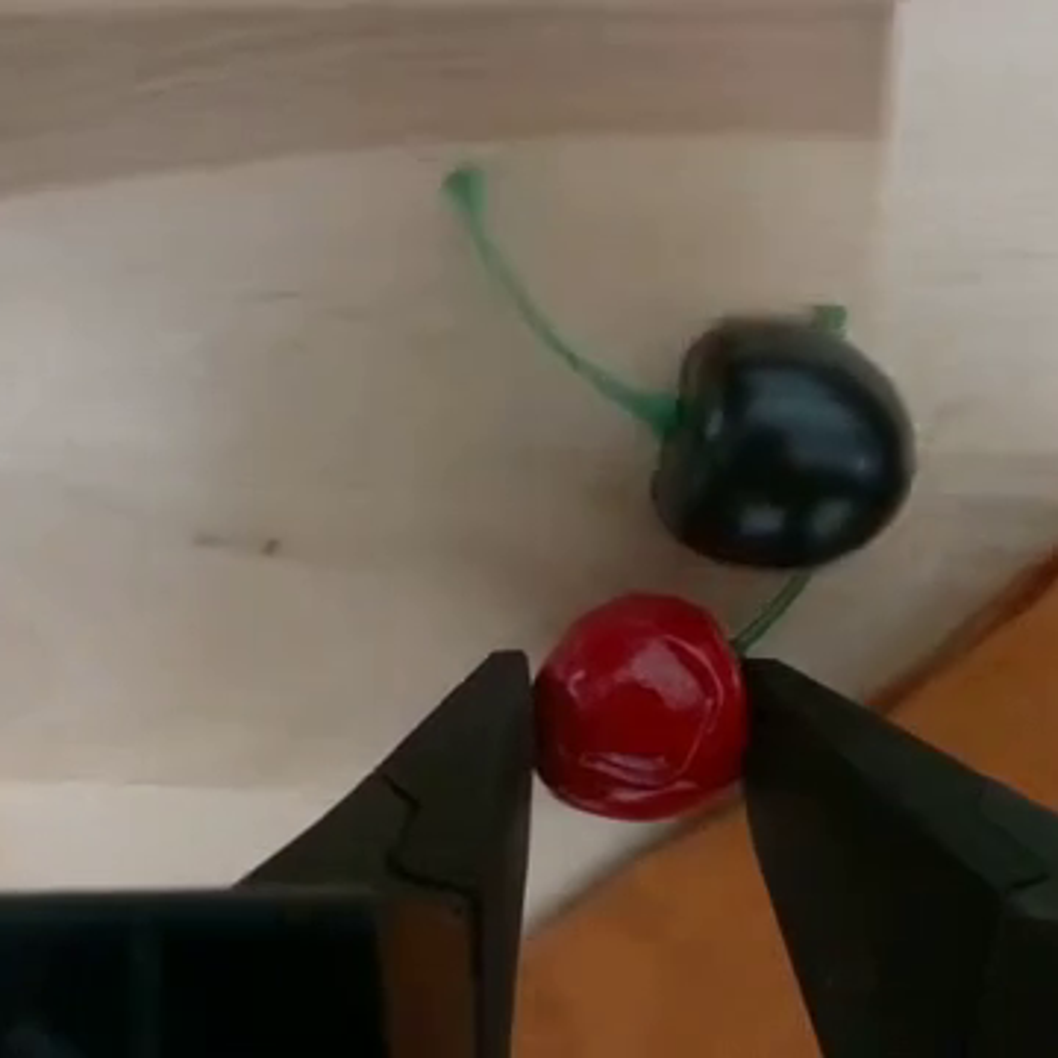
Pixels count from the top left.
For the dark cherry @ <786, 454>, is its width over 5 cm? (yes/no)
No.
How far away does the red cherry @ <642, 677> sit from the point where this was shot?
~9.6 cm.
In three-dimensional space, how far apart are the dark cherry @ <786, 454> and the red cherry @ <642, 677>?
~2.6 cm.
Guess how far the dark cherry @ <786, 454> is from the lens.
~9.1 cm.
